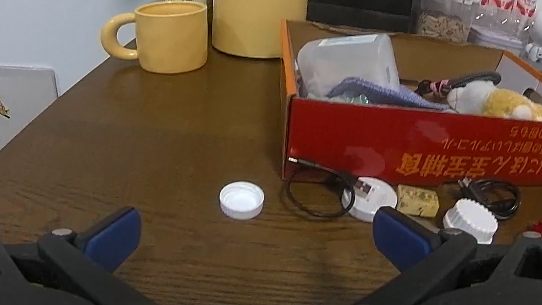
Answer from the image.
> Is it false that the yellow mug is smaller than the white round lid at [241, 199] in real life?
Yes.
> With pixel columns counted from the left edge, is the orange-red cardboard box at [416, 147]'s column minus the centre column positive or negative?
Positive.
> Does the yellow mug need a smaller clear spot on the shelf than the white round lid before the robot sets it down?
No.
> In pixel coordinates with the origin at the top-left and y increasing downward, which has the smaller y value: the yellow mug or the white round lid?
The yellow mug.
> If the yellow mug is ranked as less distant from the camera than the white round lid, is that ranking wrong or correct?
Wrong.
